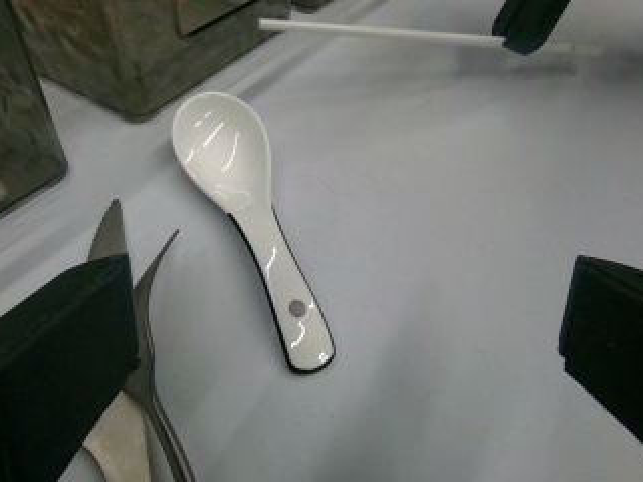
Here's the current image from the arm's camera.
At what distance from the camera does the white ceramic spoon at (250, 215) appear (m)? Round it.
0.19 meters

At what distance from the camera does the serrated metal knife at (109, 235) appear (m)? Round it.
0.17 meters

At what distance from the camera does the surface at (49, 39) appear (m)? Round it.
0.21 meters

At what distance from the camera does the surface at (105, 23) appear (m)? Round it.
0.18 meters

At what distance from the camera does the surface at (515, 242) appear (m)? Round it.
0.20 meters

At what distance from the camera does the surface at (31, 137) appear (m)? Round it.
0.17 meters

